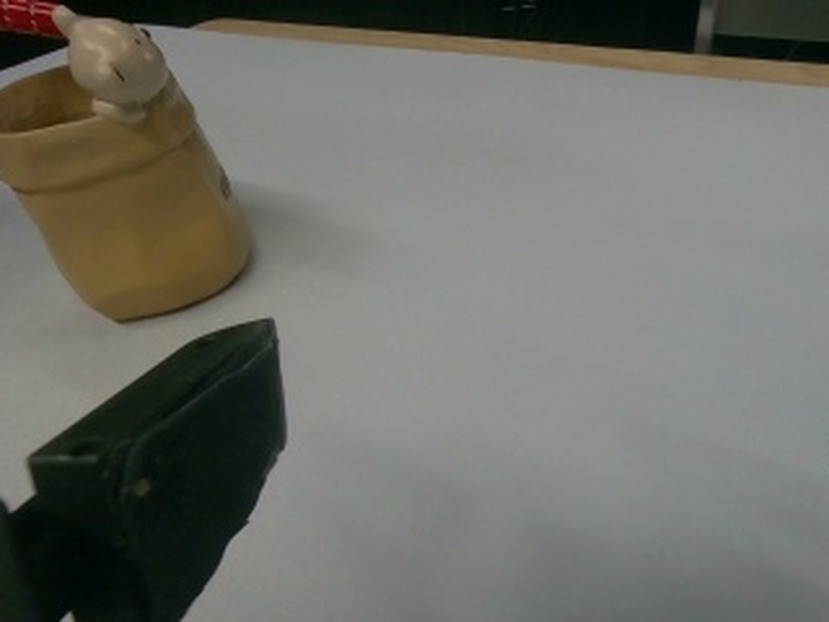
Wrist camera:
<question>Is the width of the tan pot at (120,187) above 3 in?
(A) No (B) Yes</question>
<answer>(A)</answer>
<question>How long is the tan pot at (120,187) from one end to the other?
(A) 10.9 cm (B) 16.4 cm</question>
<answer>(A)</answer>
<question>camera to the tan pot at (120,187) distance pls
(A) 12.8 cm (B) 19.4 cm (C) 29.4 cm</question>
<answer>(B)</answer>
